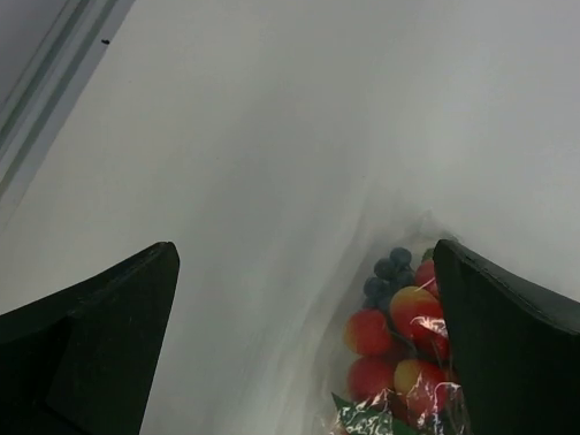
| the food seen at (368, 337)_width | 3.8 centimetres |
